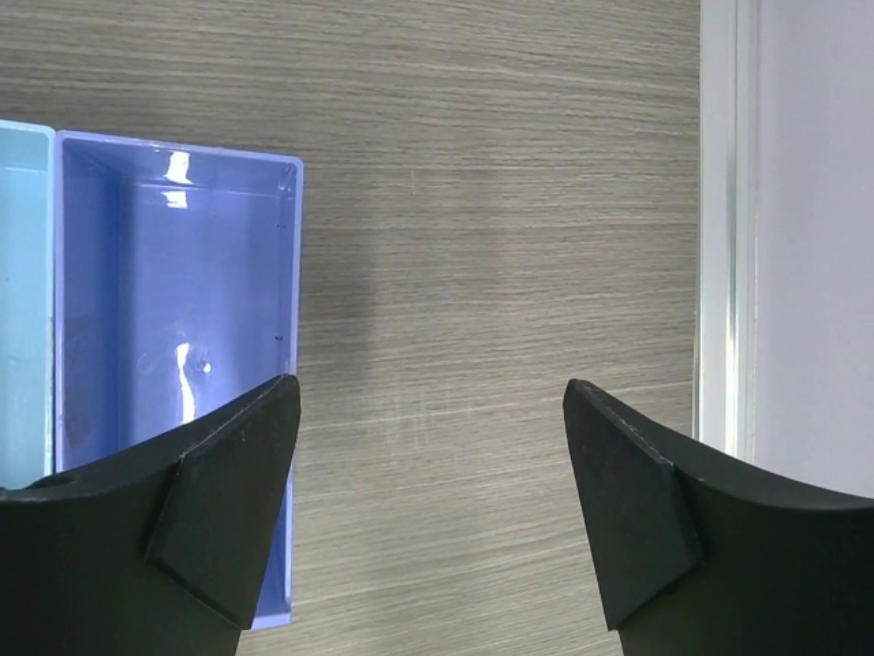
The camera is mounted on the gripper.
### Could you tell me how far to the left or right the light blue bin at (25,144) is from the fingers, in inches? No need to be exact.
left by 5 in

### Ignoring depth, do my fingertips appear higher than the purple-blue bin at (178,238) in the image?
no

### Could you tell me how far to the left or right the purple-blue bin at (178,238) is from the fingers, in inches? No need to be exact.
left by 4 in

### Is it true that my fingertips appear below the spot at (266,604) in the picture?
no

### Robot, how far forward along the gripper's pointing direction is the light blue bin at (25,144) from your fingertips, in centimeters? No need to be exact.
8 cm

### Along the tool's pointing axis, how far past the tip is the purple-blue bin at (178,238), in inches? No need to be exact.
4 in

